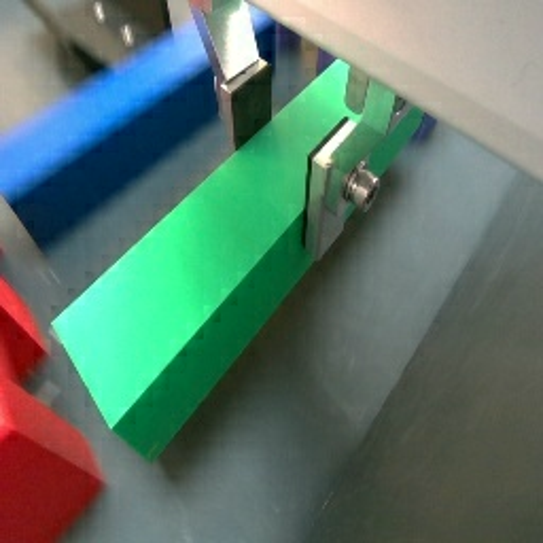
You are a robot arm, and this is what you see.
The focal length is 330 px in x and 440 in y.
<question>Checking: how far is the spot at pixel 368,115 from my camera right now?
1. 11.7cm
2. 26.4cm
3. 17.5cm
4. 39.7cm</question>
<answer>1. 11.7cm</answer>
<question>Which lies at the greater depth: the spot at pixel 187,215 or the spot at pixel 79,104?
1. the spot at pixel 187,215
2. the spot at pixel 79,104</question>
<answer>2. the spot at pixel 79,104</answer>
<question>Between the spot at pixel 128,425 and the spot at pixel 79,104, how far is it?
1. 7.3cm
2. 16.4cm
3. 10.9cm</question>
<answer>2. 16.4cm</answer>
<question>What depth does the camera see the spot at pixel 102,143 at?
1. 11.7cm
2. 31.8cm
3. 19.3cm
4. 52.4cm</question>
<answer>3. 19.3cm</answer>
<question>Depth to the spot at pixel 128,425, please.
1. 10.5cm
2. 16.4cm</question>
<answer>1. 10.5cm</answer>
<question>What distance separates the spot at pixel 242,261 from the camera?
1. 20.2cm
2. 12.8cm
3. 32.0cm</question>
<answer>2. 12.8cm</answer>
<question>Say whether the spot at pixel 529,505 is located less than 20cm from the camera that shot this.
1. Yes
2. No</question>
<answer>1. Yes</answer>
